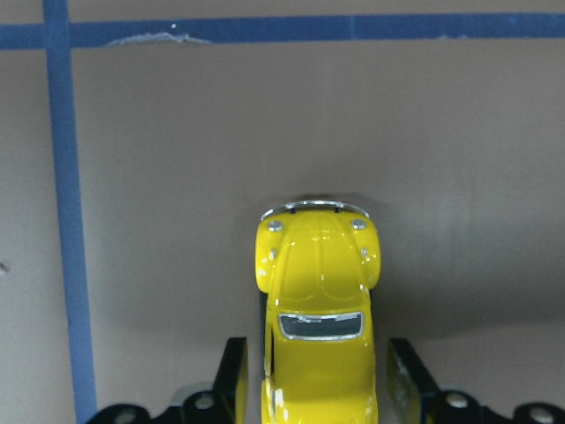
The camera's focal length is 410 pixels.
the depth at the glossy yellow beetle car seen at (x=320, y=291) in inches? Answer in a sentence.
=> That's 5.6 inches.
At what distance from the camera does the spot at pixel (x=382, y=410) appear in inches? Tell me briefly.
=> Around 4.2 inches.
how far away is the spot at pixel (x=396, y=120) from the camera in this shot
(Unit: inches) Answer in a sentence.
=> I'd estimate 6.6 inches.
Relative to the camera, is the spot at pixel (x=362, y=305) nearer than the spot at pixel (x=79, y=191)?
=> yes
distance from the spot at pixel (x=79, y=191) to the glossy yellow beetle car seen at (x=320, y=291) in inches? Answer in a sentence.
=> It comes to 4.2 inches.
